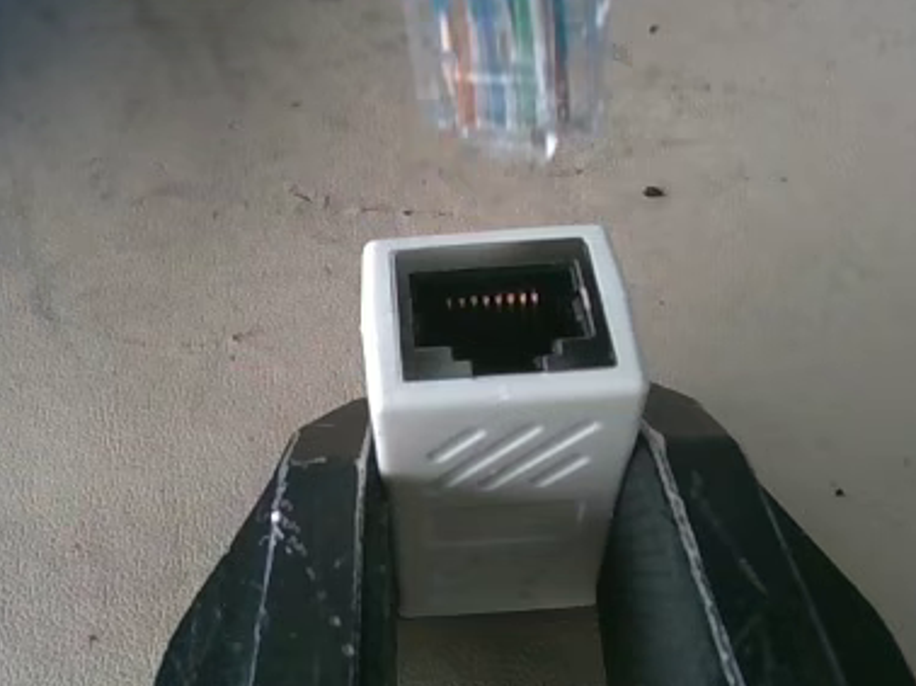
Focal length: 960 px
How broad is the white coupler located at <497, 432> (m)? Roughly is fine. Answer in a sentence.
Width-wise, the white coupler located at <497, 432> comes in at 0.02 m.

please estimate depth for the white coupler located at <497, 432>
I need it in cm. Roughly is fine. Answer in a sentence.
The estimated depth of the white coupler located at <497, 432> from the camera is 7 cm.

